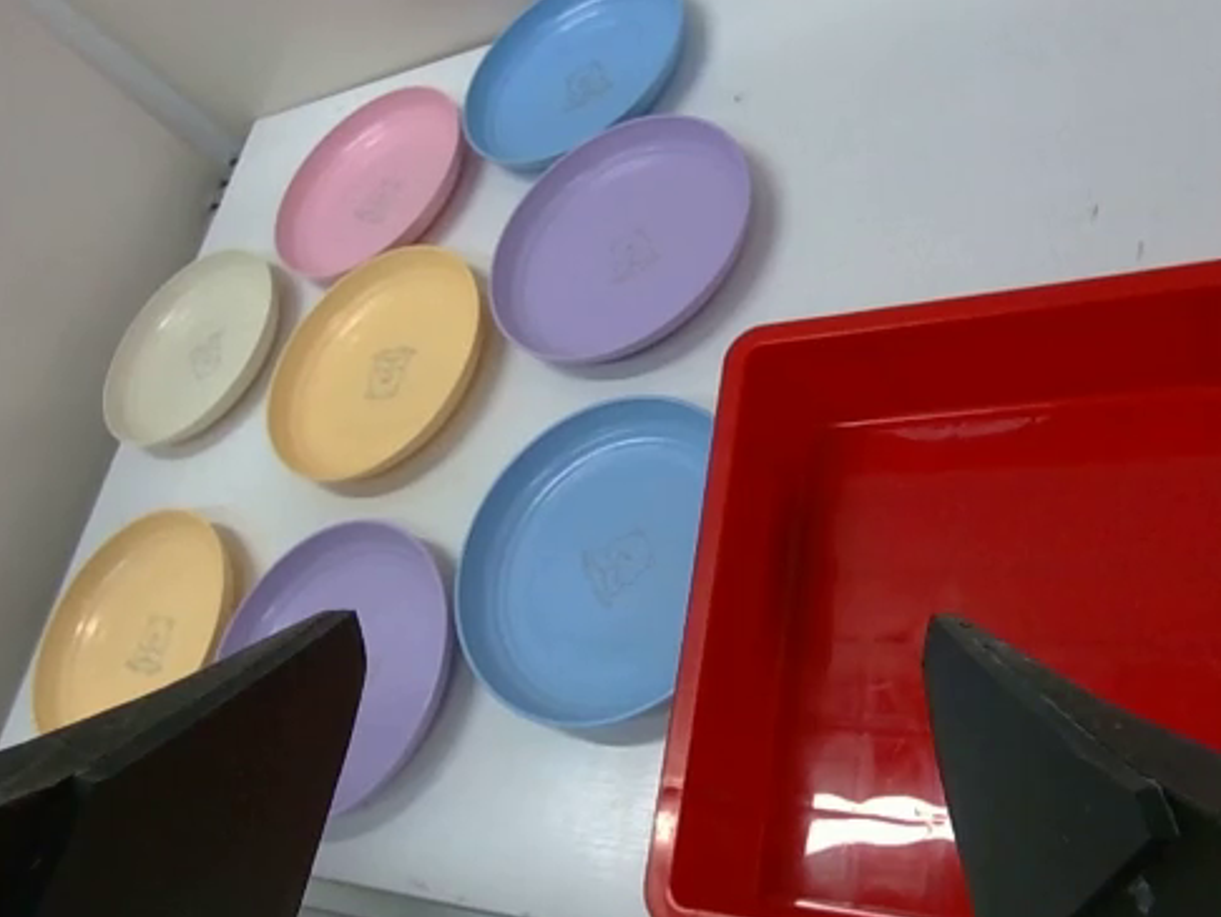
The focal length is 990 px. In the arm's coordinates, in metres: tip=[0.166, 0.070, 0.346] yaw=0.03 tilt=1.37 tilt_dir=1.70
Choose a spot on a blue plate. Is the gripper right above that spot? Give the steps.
Blue plate: at (584, 536)
Spot straight below the gripper: (1029, 880)
Error right in the picture ≈ -0.225 m
Error up in the picture ≈ 0.206 m
Picture right, in the arm's axes = (cos(yaw), sin(yaw)) = (cos(0.03), sin(0.03)) = (1.000, 0.030)
Picture up, in the arm's axes = (-sin(yaw), cos(yaw)) = (-0.030, 1.000)
Move = error right × picture right + error up × picture up = -0.225 × (1.000, 0.030) + 0.206 × (-0.030, 1.000) = (-0.231, 0.199) m
Goal = tip + move = (0.166, 0.070) + (-0.231, 0.199) = (-0.065, 0.269) m
Length of the move = √((-0.231)² + 0.199²) = 0.305 m
Lined up (within 0.02 m)? 0.305 ≥ 0.02, so no
